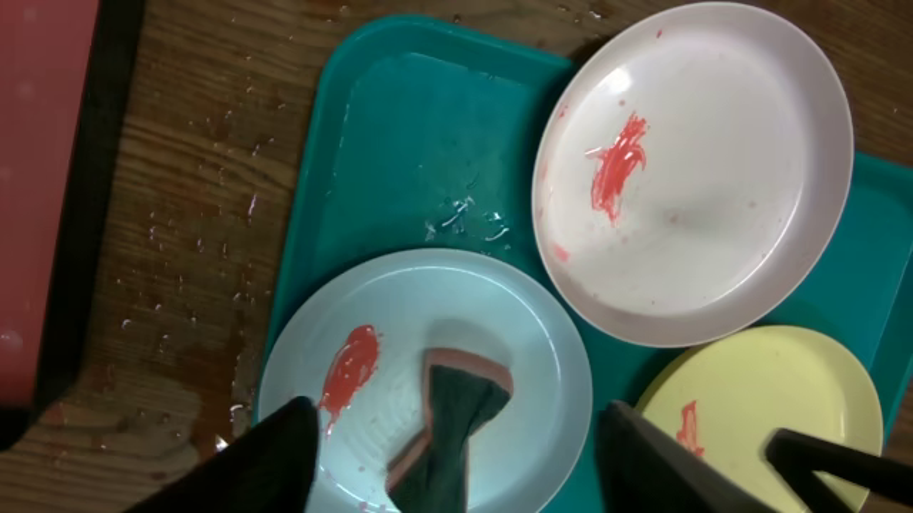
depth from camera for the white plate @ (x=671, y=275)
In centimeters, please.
28.5cm

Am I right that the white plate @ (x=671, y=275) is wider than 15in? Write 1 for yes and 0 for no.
0

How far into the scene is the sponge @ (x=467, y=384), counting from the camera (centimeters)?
24.6cm

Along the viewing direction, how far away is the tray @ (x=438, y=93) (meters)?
0.251m

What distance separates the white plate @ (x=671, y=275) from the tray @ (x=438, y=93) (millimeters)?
177mm

